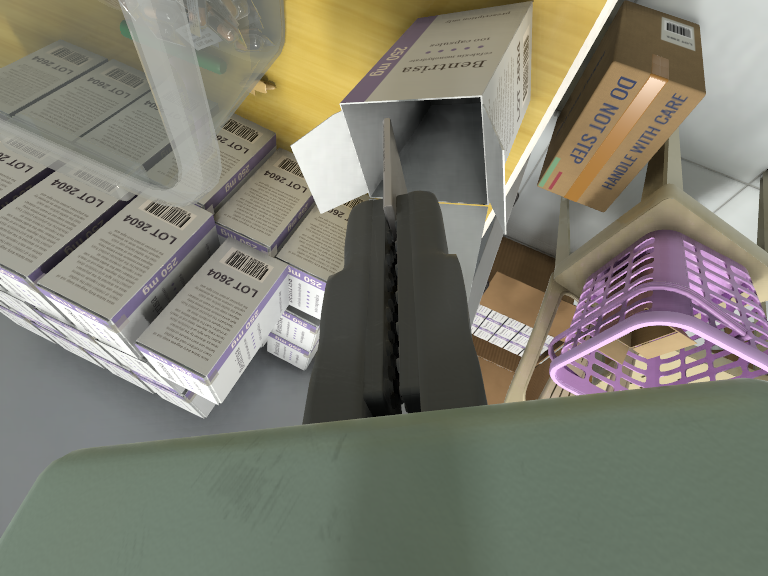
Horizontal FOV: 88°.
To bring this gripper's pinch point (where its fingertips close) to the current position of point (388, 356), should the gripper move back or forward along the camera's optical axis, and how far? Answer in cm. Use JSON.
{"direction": "back", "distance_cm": 5.5}

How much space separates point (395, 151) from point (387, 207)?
0.038m

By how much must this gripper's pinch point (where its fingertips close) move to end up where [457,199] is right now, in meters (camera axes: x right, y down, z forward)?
(0.028, -0.003, 0.045)

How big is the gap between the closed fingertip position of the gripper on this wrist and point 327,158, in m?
0.053

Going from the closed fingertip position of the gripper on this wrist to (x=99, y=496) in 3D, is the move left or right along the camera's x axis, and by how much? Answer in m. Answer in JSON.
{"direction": "left", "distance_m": 0.036}

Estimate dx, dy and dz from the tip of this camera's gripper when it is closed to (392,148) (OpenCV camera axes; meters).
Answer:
(-0.001, -0.005, -0.011)

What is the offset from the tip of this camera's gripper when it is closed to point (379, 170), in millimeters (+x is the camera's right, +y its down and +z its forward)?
(-6, -21, 66)

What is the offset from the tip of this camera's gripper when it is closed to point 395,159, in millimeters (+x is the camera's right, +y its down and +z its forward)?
(0, -3, -7)

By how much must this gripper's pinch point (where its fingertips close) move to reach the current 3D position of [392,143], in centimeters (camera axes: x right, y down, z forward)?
(-0.1, -0.8, -0.8)

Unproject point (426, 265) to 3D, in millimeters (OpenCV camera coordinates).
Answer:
(9, -5, 82)

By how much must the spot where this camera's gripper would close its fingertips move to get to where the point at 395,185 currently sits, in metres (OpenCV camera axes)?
(-0.001, 0.008, -0.020)

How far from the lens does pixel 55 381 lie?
1.288 feet

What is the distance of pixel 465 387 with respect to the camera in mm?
61

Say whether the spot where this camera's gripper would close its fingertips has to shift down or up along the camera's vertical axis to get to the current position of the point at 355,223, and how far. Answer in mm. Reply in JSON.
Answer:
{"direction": "down", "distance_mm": 20}

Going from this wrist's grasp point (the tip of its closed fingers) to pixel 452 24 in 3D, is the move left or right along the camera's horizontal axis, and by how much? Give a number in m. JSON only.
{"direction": "right", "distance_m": 0.028}

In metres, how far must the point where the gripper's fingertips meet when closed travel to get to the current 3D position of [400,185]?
0.006

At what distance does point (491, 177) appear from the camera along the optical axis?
14.9 cm

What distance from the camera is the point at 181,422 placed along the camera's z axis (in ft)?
1.282
